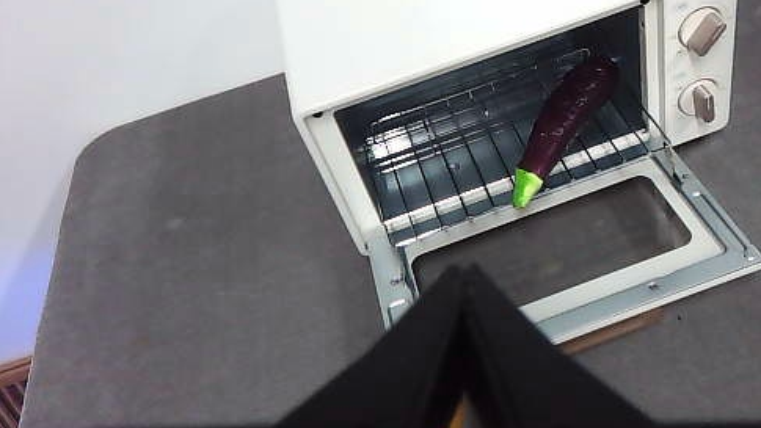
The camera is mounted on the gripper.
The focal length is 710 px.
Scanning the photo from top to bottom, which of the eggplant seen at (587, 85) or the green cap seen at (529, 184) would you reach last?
the green cap

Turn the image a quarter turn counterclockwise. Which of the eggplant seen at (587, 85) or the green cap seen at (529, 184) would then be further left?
the eggplant

